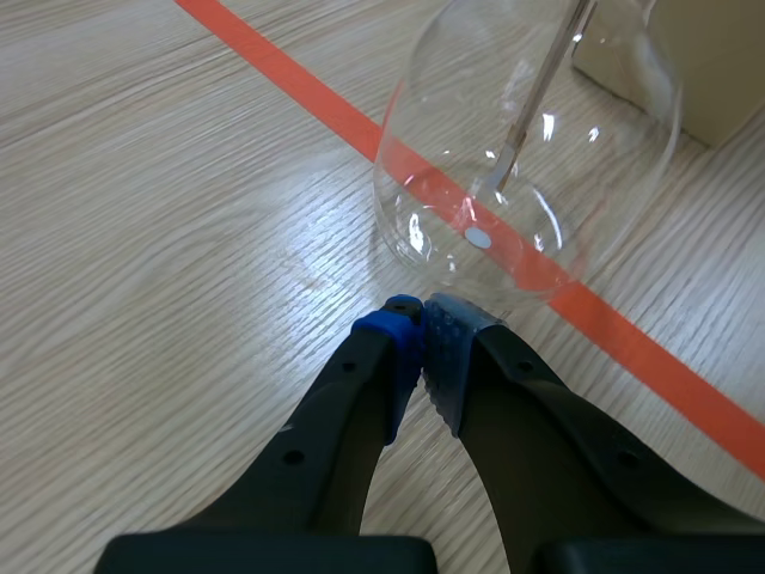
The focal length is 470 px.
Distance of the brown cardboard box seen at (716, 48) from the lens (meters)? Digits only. 0.224
